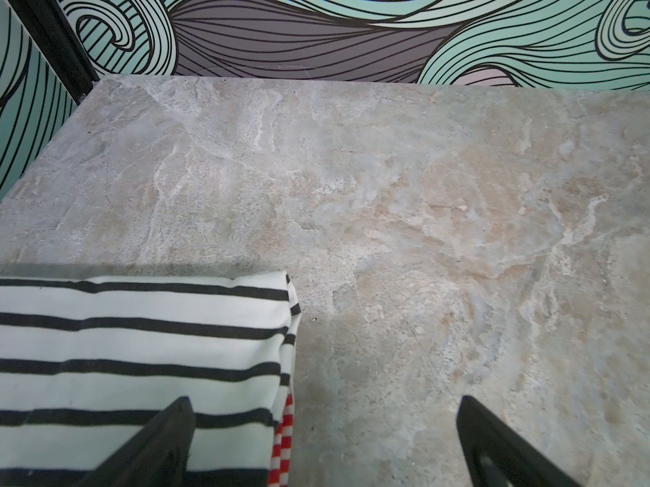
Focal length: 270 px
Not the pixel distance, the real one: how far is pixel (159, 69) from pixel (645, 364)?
55.5cm
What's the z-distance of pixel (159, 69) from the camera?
37.2cm
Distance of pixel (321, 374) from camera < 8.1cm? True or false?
false
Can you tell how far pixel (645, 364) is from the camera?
17.4cm
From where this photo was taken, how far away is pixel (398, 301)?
19.1cm
